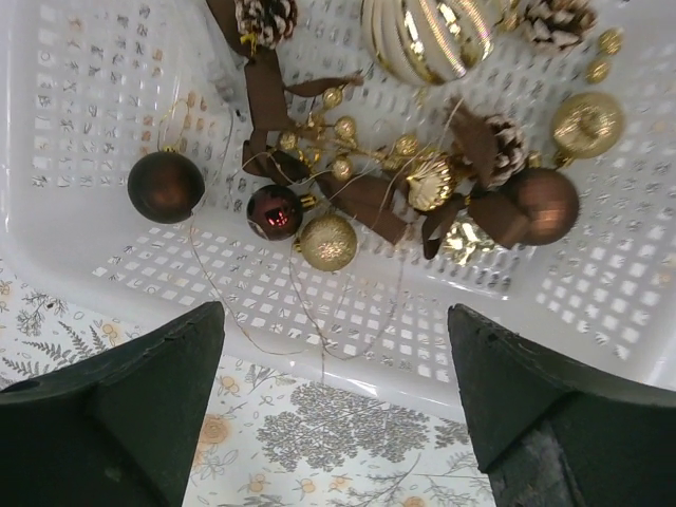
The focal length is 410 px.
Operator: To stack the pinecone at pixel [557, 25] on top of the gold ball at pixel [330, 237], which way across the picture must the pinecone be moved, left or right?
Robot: Left
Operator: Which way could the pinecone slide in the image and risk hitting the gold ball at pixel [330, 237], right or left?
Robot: Left
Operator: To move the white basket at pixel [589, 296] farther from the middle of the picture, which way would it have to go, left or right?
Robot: Right
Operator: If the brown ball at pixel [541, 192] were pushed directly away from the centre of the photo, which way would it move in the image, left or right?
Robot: Right
